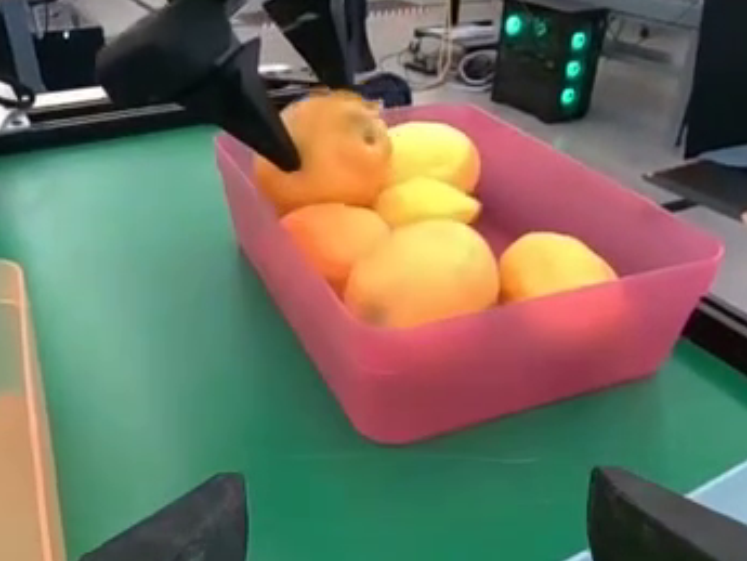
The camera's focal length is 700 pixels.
L/R of the pink basket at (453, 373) w.r.t. gripper: Right
Gripper-view vertical move to the yellow lemon at (418, 200): Up
approach-axis distance from the jaw tips to the yellow lemon at (418, 200): 0.33 metres
distance from camera to the pink basket: 0.29 metres
left or right from the fingertips to the yellow lemon at (418, 200): Right
